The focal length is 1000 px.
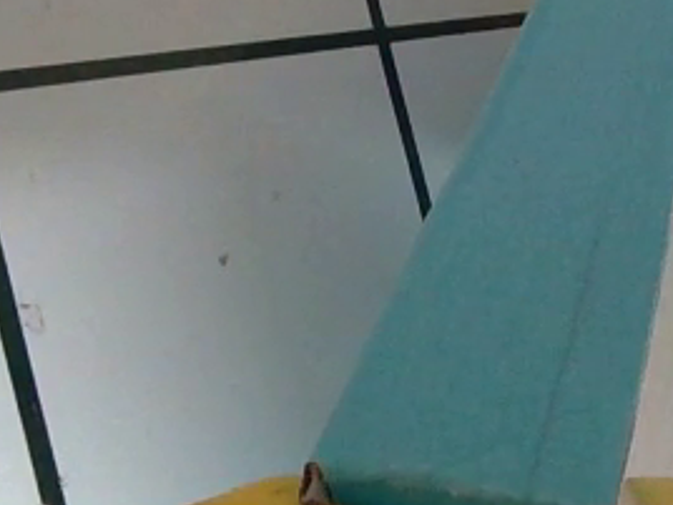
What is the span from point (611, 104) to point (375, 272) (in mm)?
118

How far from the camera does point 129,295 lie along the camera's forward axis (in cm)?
20.1

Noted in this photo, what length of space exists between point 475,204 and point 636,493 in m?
0.039

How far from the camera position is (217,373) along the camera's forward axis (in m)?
0.209

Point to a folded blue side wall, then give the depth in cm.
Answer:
[573, 282], 10.1 cm

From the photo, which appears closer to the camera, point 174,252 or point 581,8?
point 581,8

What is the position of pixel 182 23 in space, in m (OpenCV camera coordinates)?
(-0.032, -0.049, 0.213)

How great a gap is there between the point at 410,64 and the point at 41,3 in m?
0.089

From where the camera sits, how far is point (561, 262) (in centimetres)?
10.3

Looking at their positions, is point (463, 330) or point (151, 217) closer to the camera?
point (463, 330)

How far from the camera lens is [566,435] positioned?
8.8 centimetres

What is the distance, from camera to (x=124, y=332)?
20.0 cm

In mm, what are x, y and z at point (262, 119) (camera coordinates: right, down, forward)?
(-16, -30, 221)

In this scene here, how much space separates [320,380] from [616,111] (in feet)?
0.391

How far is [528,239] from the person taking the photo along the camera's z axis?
0.349ft

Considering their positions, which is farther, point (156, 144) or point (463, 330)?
point (156, 144)

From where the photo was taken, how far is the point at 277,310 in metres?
0.218

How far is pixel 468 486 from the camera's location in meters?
0.086
